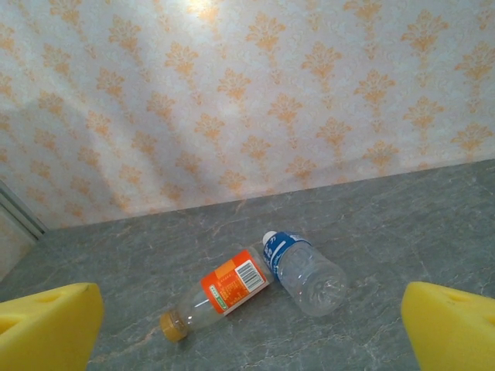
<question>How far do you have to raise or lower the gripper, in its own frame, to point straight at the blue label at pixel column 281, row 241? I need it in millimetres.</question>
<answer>Move 178 mm down.</answer>
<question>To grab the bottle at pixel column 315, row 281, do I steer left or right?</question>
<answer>Pretty sure it's right.</answer>
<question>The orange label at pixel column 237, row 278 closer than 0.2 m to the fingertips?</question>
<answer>no</answer>
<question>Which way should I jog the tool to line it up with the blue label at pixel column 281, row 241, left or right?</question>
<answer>Going by the photo, right.</answer>
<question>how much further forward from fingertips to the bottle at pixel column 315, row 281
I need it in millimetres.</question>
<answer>Roughly 184 mm.</answer>
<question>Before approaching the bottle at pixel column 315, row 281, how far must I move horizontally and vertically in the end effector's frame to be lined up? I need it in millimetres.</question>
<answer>The gripper should go 71 mm right and 172 mm down.</answer>
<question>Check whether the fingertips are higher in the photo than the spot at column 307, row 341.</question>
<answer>Yes.</answer>
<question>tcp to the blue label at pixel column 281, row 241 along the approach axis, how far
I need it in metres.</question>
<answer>I'd say 0.265 m.</answer>
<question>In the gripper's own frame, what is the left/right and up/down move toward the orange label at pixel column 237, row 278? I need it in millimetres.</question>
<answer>Shift 17 mm left and 210 mm down.</answer>
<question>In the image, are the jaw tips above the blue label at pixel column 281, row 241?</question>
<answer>No.</answer>
